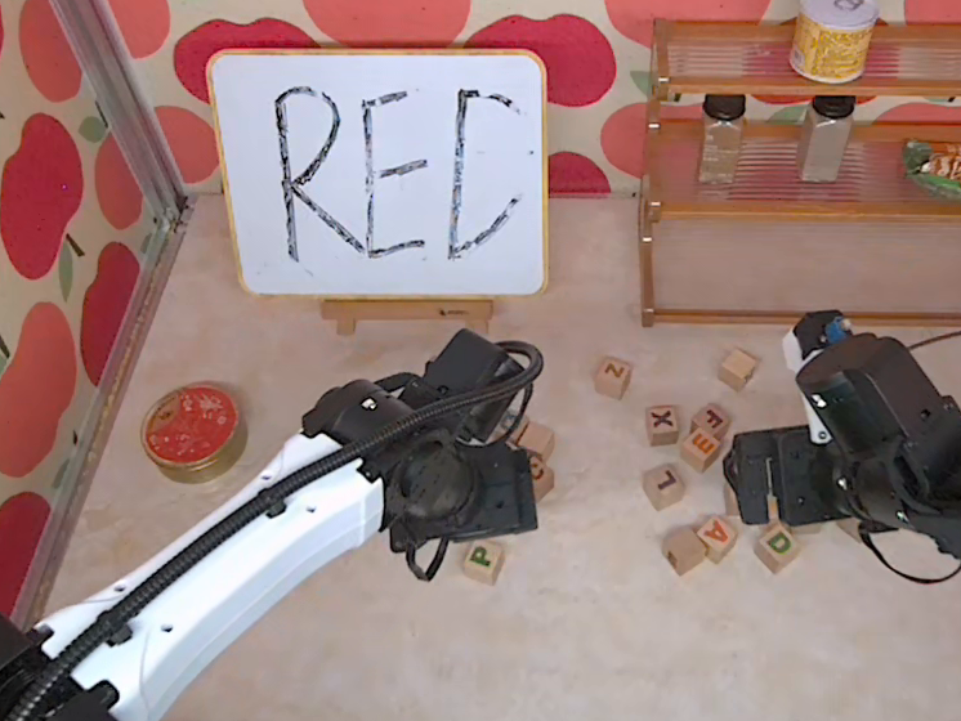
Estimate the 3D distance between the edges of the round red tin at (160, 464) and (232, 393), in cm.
9.7
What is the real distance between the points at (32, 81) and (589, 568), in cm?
74.8
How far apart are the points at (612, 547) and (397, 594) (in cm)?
21.3
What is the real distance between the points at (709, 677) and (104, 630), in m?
0.569
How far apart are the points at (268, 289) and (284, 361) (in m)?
0.084
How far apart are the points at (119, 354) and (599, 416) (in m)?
0.591
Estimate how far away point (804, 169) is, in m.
1.024
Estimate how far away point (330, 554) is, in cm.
53.4
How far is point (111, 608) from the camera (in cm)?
44.8
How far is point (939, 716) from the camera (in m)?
0.829
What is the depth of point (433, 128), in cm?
98.1
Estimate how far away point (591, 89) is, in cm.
115.0
